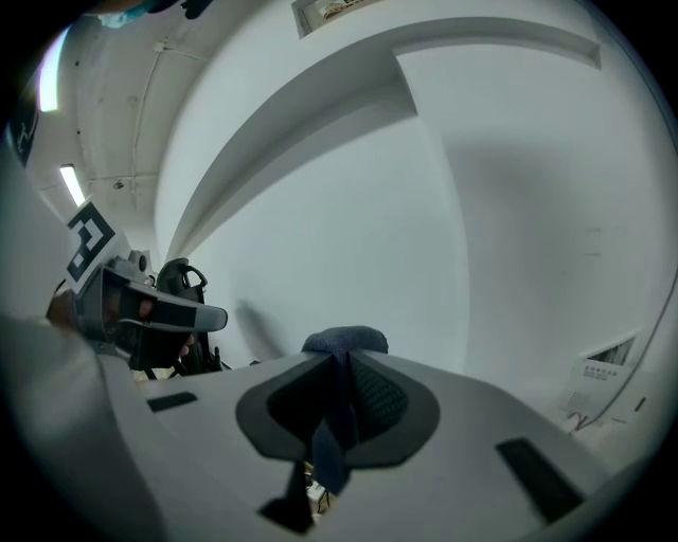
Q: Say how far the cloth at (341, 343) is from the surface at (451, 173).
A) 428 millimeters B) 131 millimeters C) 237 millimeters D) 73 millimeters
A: A)
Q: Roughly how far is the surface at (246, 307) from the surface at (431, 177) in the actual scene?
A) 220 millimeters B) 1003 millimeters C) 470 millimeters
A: B)
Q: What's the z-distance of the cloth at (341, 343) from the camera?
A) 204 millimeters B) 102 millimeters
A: B)
